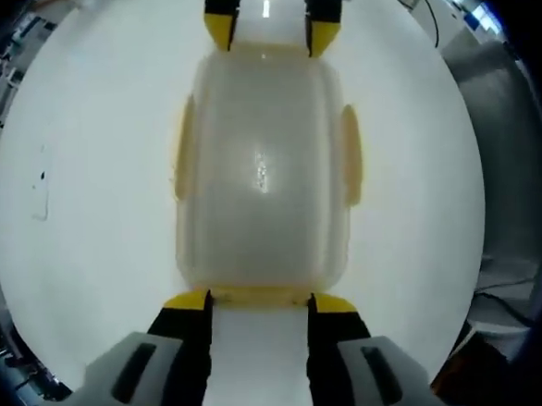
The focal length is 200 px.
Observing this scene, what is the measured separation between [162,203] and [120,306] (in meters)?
0.099

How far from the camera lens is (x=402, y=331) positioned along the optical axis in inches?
4.82

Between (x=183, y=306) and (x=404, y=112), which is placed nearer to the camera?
(x=183, y=306)

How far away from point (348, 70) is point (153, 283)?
0.736ft

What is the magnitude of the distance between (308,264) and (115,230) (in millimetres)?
140

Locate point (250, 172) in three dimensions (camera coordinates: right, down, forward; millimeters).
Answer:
(-13, -18, 116)

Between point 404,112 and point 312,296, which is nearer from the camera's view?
point 312,296

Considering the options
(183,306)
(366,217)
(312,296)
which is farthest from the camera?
(366,217)

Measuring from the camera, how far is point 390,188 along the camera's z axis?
125 millimetres

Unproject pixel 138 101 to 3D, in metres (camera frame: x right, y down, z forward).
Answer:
(-0.106, -0.083, 0.115)

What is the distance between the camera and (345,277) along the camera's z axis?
0.119 metres

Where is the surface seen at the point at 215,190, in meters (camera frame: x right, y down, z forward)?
(-0.033, -0.008, 0.115)

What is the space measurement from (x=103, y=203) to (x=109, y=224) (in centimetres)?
1.8

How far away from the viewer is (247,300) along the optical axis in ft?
0.367

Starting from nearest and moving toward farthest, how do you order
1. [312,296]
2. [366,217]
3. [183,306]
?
[183,306], [312,296], [366,217]

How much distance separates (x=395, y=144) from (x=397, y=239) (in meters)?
0.073

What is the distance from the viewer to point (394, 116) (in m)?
0.129

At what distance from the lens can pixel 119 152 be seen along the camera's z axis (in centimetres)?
11.2

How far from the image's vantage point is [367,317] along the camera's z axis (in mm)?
120

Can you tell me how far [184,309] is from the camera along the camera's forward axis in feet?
0.255

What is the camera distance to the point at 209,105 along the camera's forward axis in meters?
0.117

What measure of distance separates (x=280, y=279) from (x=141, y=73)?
202mm
